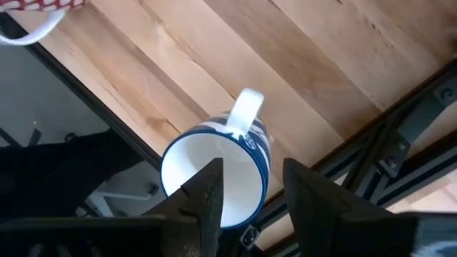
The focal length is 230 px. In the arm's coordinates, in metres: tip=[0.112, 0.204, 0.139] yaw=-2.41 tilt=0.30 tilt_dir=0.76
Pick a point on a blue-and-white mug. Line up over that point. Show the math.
Blue-and-white mug: at (229, 136)
Where the gripper would land: (285, 98)
Error right in the picture ≈ -0.027 m
Error up in the picture ≈ -0.005 m
Picture right, in the arm's axes = (cos(yaw), sin(yaw)) = (cos(-2.41), sin(-2.41)) = (-0.744, -0.668)
Picture up, in the arm's axes = (-sin(yaw), cos(yaw)) = (0.668, -0.744)
Move = error right × picture right + error up × picture up = -0.027 × (-0.744, -0.668) + (-0.005) × (0.668, -0.744) = (0.017, 0.022) m
Target = tip + move = (0.112, 0.204) + (0.017, 0.022) = (0.129, 0.226) m
Distance to move = √(0.017² + 0.022²) = 0.028 m
Lined up already (within 0.02 m)? 0.028 ≥ 0.02, so no
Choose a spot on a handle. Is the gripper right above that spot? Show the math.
Handle: at (248, 103)
Where the gripper would land: (285, 98)
Error right in the picture ≈ -0.019 m
Error up in the picture ≈ 0.015 m (as if seen from straight overhead; perspective puts the point's pixel below the landing spot)
Picture right, in the arm's axes = (cos(yaw), sin(yaw)) = (cos(-2.41), sin(-2.41)) = (-0.744, -0.668)
Picture up, in the arm's axes = (-sin(yaw), cos(yaw)) = (0.668, -0.744)
Move = error right × picture right + error up × picture up = -0.019 × (-0.744, -0.668) + 0.015 × (0.668, -0.744) = (0.024, 0.002) m
Target = tip + move = (0.112, 0.204) + (0.024, 0.002) = (0.136, 0.206) m
Distance to move = √(0.024² + 0.002²) = 0.024 m
Lined up (within 0.02 m)? 0.024 ≥ 0.02, so no
